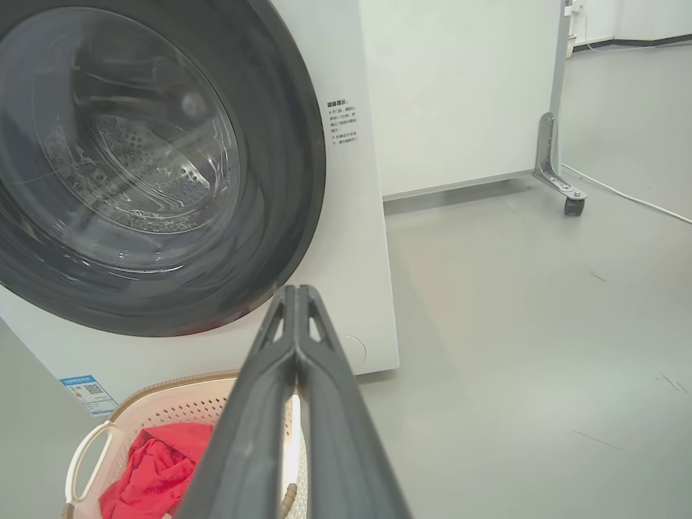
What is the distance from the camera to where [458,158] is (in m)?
1.080

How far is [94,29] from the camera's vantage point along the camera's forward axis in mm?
334

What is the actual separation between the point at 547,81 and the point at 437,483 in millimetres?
1026

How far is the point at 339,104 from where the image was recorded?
0.399 m

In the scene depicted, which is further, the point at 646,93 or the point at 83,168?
the point at 646,93

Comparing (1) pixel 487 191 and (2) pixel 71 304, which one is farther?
(1) pixel 487 191

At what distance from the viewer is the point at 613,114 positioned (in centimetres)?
153.1

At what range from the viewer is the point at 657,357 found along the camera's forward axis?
59.1cm

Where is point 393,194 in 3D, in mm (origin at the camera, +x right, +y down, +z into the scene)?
(139, -197, 1110)

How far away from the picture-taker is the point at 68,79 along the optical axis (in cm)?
37.0

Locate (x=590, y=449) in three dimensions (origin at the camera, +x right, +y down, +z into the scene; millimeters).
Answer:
(330, 256, 484)

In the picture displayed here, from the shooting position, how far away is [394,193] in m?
1.107

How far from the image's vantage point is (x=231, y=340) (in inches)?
21.46

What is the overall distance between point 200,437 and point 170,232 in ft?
1.003

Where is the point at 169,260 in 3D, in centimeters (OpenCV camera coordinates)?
(-23.8, 0.0, 45.9)

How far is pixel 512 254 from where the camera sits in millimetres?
894

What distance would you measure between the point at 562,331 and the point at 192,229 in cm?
65.3

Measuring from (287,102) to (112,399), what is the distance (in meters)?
0.596

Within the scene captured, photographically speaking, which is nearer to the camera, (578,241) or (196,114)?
(196,114)

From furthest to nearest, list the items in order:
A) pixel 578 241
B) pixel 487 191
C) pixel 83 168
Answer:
pixel 487 191 → pixel 578 241 → pixel 83 168

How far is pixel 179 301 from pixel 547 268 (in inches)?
30.13

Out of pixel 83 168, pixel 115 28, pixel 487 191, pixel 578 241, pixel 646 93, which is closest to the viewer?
pixel 115 28

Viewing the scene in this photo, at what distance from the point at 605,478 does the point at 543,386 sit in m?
0.151
